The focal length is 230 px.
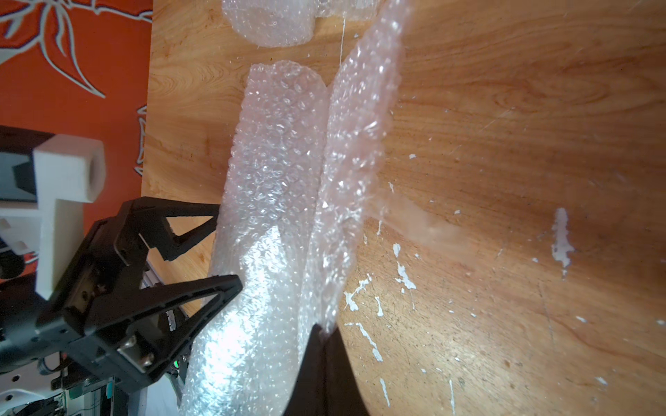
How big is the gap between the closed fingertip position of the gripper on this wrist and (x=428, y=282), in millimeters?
100

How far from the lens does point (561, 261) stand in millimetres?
124

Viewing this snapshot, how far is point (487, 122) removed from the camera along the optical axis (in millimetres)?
143

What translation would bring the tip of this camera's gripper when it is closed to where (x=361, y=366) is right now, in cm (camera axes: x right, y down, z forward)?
(3.0, 7.9, 10.3)

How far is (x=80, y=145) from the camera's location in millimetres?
144

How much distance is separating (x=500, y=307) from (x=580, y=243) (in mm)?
51

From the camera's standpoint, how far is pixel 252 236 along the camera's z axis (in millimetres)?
196

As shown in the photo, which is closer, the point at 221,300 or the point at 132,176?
the point at 221,300

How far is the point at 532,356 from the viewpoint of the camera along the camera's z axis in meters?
0.131

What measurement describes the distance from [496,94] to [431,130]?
39 mm

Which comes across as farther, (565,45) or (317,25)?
(317,25)

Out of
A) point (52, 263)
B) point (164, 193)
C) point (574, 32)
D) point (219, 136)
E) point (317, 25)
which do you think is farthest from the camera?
point (164, 193)

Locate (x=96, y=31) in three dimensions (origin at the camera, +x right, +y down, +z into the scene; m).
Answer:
(-0.492, -0.344, 0.498)

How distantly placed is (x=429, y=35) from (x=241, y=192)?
18.1 centimetres

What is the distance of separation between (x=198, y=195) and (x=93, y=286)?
240 mm

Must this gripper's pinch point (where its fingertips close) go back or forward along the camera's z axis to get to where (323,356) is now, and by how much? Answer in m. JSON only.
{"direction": "back", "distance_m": 0.020}

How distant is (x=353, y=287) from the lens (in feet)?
0.663

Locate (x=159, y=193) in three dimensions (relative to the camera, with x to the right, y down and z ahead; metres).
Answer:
(-0.357, -0.019, 0.502)

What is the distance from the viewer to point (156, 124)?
50.9cm

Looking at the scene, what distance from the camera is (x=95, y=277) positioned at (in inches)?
6.53

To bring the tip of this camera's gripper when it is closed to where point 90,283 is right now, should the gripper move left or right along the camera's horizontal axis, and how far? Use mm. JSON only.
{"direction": "left", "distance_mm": 163}

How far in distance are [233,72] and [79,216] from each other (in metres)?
0.239

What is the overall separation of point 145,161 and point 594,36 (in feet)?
2.359

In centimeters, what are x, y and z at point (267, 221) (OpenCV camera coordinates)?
(-4.9, 1.4, 19.5)

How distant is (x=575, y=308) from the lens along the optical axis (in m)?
0.121

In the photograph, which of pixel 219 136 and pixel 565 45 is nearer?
pixel 565 45

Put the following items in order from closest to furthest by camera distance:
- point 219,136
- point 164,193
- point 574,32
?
1. point 574,32
2. point 219,136
3. point 164,193
